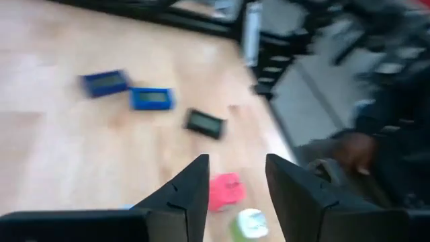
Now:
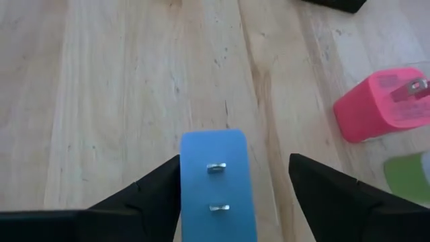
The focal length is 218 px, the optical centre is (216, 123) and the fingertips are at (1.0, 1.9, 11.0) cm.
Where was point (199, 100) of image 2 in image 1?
[127, 188]
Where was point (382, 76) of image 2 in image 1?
[222, 176]
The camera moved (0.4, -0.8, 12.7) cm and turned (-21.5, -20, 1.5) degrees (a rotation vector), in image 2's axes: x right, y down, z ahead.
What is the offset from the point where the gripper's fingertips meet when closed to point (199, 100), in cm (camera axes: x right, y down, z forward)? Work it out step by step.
Same point in image 1: (127, 188)
Lens distortion: small, but the shift is too small to rely on once the turn is undone
Depth by eye: about 15.2 cm
Right of the camera = (x - centre x) * depth / focal length = (199 - 216) * 15.2 / 218 = -1.2 cm
Down from the camera = (y - centre y) * depth / focal length = (100 - 123) * 15.2 / 218 = -1.6 cm
Offset = (right, down, depth) - fingertips = (-1.2, -1.6, 15.2) - (1.0, 1.9, 11.0) = (-2.2, -3.5, 4.2) cm
Is that point where the fingertips would close? no
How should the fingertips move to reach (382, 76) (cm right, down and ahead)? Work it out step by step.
Same point in image 1: (222, 176)
Lens distortion: small
Without the rotation = (222, 176) rotated by (21.5, 20, -1.5) degrees = (303, 92)
Shift in x = 303 - 382 = -79 px
Pixels from centre = 303 - 216 = 87 px
Depth = (focal length * move right - pixels from centre * move ahead) / shift = (218 * 0.4 - 87 * 12.7) / (-79) = (87.2 - 1104.9) / (-79) = -1017.7 / (-79) = 12.9 cm
Right of the camera: about 10.0 cm
Down from the camera: about -2.8 cm
Offset = (right, down, depth) - fingertips = (10.0, -2.8, 12.9) - (1.0, 1.9, 11.0) = (9.0, -4.7, 1.9) cm
Is that point where the fingertips would close? no
